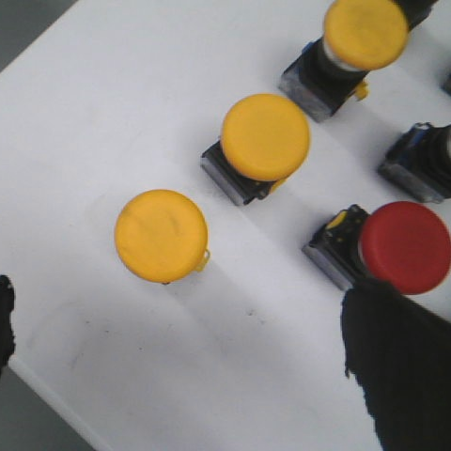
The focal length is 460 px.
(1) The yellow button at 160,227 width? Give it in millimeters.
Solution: 37 millimeters
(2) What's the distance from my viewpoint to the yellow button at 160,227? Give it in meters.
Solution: 0.186 meters
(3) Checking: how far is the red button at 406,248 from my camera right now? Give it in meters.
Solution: 0.190 meters
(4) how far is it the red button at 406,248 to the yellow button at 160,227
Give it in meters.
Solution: 0.101 meters
